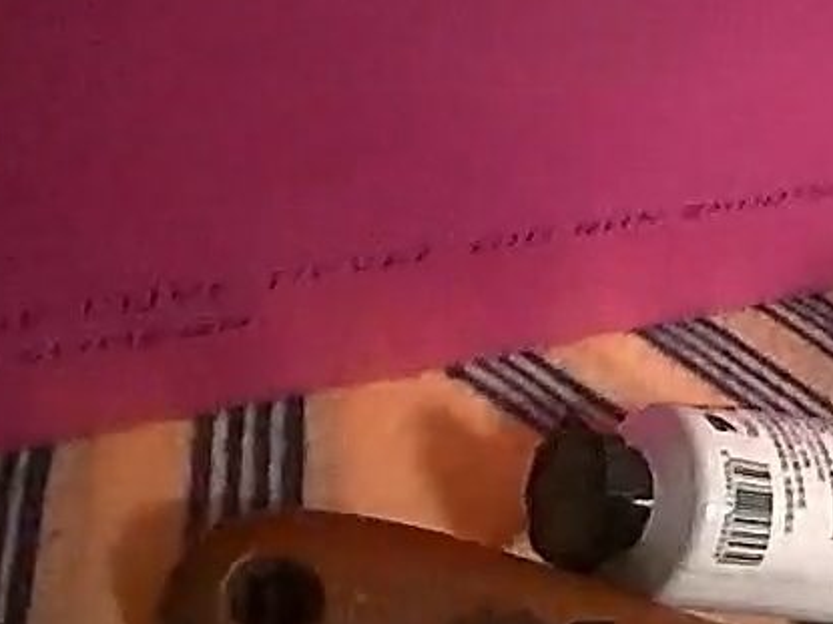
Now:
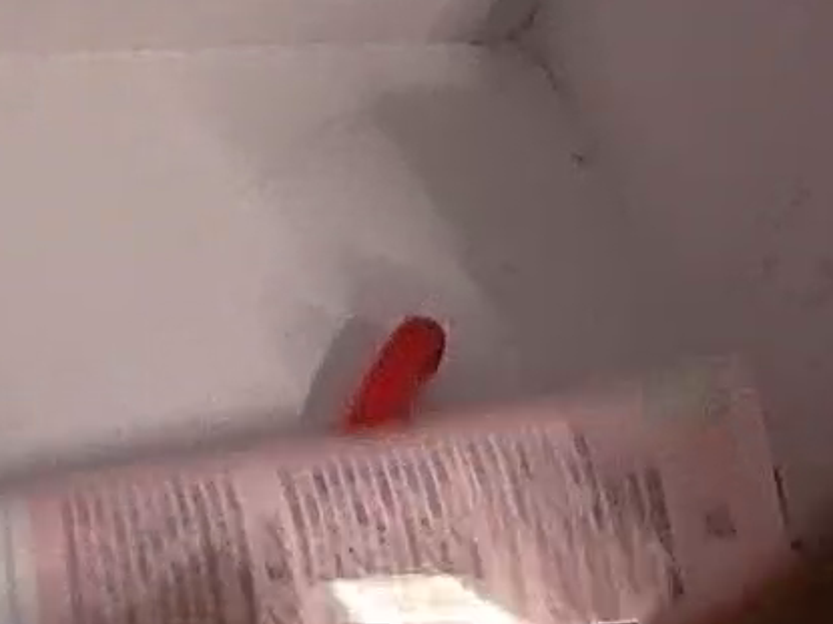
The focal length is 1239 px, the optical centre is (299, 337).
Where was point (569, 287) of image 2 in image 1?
out of view
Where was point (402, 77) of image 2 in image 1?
out of view
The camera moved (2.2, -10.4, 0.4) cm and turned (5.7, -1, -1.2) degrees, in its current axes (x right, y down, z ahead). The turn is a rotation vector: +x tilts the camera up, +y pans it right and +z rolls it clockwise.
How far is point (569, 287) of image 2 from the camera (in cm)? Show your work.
Same point in image 1: out of view, so can't triangulate
Estimated depth ≈ 27.9 cm
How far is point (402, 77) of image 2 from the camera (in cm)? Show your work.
Same point in image 1: out of view, so can't triangulate
Estimated depth ≈ 30.8 cm
